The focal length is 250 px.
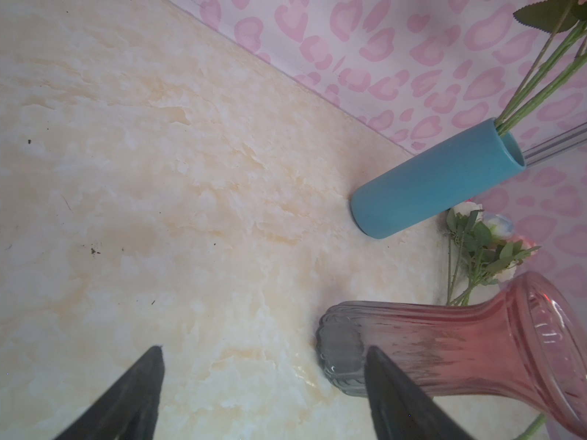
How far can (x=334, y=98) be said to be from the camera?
1.977 ft

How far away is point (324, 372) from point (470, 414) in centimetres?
32.3

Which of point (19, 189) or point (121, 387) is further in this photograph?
point (19, 189)

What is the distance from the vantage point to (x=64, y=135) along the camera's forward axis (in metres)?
0.24

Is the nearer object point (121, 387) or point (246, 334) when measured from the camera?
point (121, 387)

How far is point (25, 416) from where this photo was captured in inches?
6.23

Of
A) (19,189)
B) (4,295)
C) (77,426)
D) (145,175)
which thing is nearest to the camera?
(77,426)

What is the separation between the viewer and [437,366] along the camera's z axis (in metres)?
0.23

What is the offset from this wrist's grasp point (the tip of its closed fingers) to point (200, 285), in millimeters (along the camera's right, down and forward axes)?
(-93, 19, 174)

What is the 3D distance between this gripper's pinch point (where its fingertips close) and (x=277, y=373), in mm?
223

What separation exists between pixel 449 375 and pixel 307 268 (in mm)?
187

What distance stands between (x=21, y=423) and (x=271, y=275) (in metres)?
0.25

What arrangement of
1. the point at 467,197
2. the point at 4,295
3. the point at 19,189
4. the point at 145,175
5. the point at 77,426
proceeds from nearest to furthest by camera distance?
the point at 77,426
the point at 4,295
the point at 19,189
the point at 145,175
the point at 467,197

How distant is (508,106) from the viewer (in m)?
0.32

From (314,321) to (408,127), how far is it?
56.7cm

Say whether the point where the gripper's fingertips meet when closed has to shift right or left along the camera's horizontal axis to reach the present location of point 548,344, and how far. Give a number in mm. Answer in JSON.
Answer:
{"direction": "right", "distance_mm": 169}

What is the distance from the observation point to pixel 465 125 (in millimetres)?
692

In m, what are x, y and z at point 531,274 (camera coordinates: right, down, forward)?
(0.172, 0.037, 0.206)

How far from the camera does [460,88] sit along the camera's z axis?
60.5cm

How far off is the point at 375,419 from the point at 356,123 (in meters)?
0.60

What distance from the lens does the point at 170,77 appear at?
13.57 inches

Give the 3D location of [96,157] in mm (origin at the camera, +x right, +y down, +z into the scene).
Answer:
(-219, -65, 248)

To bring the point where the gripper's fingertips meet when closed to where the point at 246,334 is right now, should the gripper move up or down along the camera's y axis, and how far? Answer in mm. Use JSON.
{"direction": "down", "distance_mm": 72}

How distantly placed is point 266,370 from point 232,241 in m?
0.15

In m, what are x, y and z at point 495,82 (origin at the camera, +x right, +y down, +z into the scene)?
(0.433, -0.280, 0.599)

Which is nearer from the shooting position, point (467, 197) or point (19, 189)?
point (19, 189)

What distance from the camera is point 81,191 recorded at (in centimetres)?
22.9
